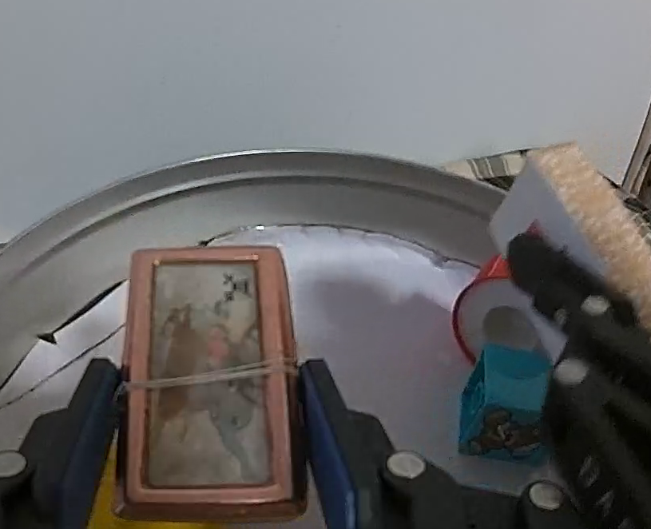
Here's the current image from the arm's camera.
<question>I'd like the distance from the camera to point [442, 525].</question>
<answer>0.069 m</answer>
<question>camera to point [353, 228] distance pls</question>
<answer>0.269 m</answer>
<question>point [66, 263] vs point [295, 491], which is further away</question>
<answer>point [66, 263]</answer>
<question>How far back from the lens is point [567, 237]?</question>
<answer>0.132 m</answer>
<question>What's the length of the vector from point [281, 373] to point [442, 525]?</question>
<answer>0.056 m</answer>
